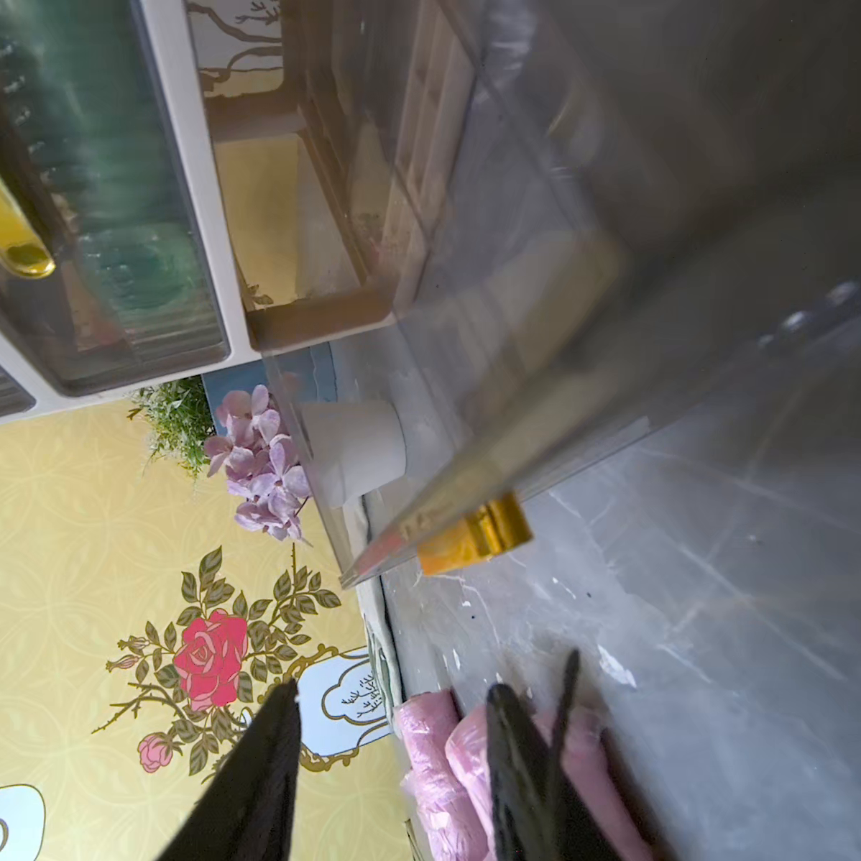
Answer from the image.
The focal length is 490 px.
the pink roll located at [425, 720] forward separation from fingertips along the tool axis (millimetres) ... 134
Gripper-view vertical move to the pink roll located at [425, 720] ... down
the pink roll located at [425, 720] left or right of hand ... right
